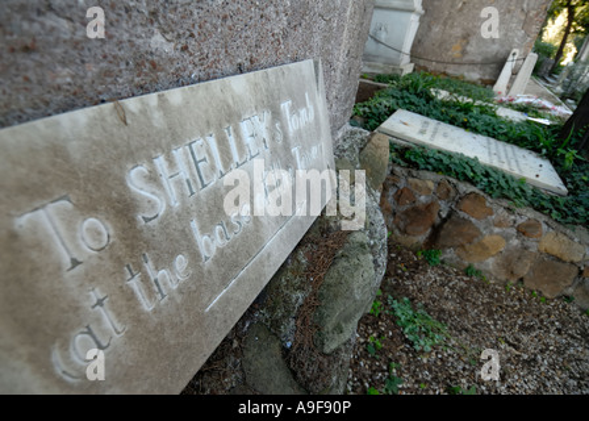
Camera-to-white monument @ (506, 74) range (inches)? Digits only.
176.6

Roughly how far is the flat marble gravestone @ (475, 149) from the white monument @ (506, 74) in the actual scene (inches)? Digits only.
110.5

When you look at this photo, can you tell me which of the two, the spot at pixel (90, 48) or the flat marble gravestone @ (475, 149), is positioned farther away from the camera that took it?
flat marble gravestone @ (475, 149)

From the camera's point of view, which is nearer: the spot at pixel (326, 345) or the spot at pixel (37, 55)?
spot at pixel (37, 55)

